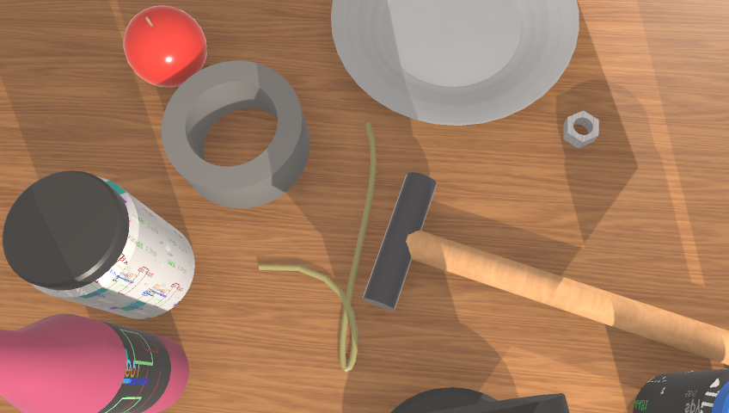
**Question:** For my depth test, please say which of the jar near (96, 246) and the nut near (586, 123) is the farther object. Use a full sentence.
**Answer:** Between the jar near (96, 246) and the nut near (586, 123), the greater distance from the camera belongs to the nut.

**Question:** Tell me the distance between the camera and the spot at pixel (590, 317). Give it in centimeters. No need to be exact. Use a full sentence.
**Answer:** The camera is separated from the spot at pixel (590, 317) by 45 centimeters.

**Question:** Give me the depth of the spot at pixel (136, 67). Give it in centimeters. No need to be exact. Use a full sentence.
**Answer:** Measured from the camera, the spot at pixel (136, 67) is 50 centimeters away.

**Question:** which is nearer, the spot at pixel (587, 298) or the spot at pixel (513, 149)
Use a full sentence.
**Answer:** From the camera's viewpoint, the closer of the spot at pixel (587, 298) and the spot at pixel (513, 149) is the spot at pixel (587, 298).

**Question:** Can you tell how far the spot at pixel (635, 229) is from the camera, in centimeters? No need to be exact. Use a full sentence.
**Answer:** Measured from the camera, the spot at pixel (635, 229) is 48 centimeters away.

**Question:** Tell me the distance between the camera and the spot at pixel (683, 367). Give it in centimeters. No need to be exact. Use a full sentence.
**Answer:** From the lens, the spot at pixel (683, 367) is about 45 centimeters away.

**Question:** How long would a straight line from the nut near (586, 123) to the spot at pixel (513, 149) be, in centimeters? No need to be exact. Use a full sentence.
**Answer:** The vector from the nut near (586, 123) to the spot at pixel (513, 149) has a length of 7 centimeters.

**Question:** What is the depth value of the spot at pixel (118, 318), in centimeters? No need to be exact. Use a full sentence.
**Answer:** The range from the camera to the spot at pixel (118, 318) is 48 centimeters.

